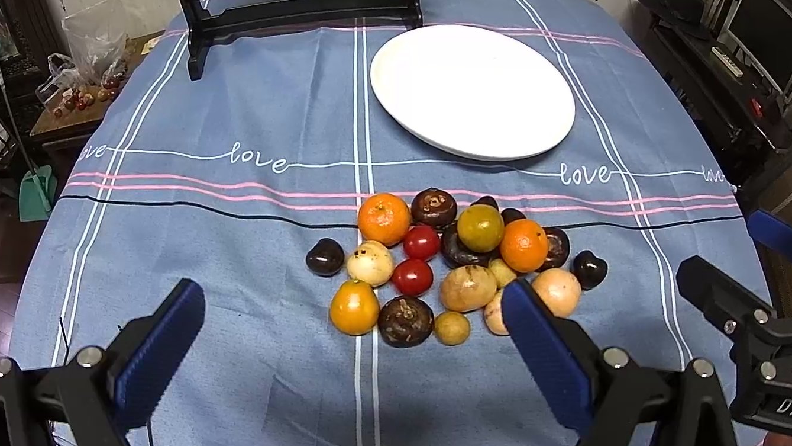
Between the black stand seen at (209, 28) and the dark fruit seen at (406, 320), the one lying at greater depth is the black stand.
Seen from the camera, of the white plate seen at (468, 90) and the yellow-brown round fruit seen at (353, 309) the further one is the white plate.
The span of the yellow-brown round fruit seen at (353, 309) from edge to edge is 0.036 m.
